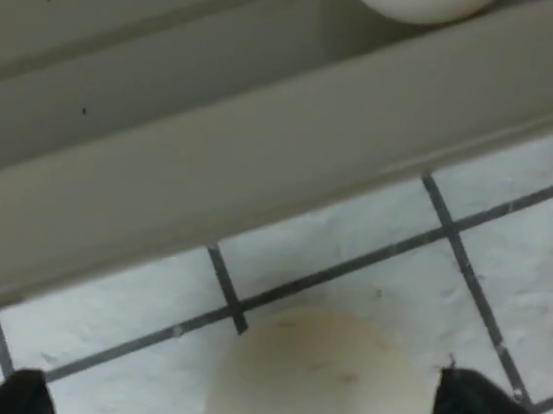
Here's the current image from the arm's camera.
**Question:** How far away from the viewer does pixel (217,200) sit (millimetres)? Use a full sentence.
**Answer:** Pixel (217,200) has a depth from the camera of 95 mm.

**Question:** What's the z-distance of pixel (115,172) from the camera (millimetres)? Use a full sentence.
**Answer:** Pixel (115,172) is at a depth of 95 mm.

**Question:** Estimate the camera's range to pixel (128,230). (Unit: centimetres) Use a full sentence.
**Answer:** Relative to the camera, pixel (128,230) sits at a depth of 9.4 cm.

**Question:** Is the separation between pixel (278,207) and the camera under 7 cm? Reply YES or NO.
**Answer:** NO

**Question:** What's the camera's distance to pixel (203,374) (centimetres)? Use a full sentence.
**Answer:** The distance between the lens and pixel (203,374) is 17.6 cm.

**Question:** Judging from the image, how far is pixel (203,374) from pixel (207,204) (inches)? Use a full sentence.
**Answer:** The distance from pixel (203,374) to pixel (207,204) is 3.5 in.

